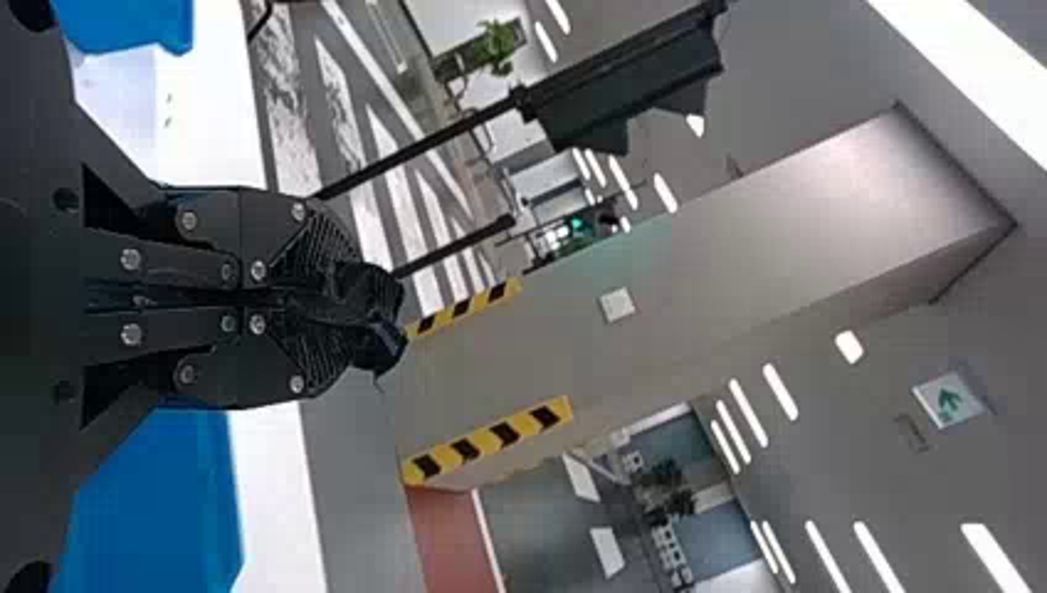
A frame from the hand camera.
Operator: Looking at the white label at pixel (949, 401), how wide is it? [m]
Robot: 0.245 m
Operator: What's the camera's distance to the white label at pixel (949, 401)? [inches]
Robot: 106.7 in
